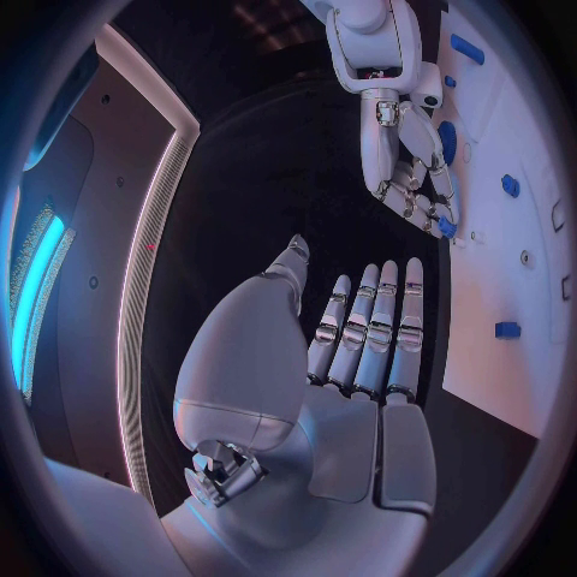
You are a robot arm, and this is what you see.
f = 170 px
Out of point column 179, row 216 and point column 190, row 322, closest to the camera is point column 190, row 322.
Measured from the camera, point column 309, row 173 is 23.1 in away.
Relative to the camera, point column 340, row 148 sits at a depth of 21.6 in.
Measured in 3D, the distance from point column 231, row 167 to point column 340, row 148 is 24.9 in.
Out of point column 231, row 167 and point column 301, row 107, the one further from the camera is point column 231, row 167.
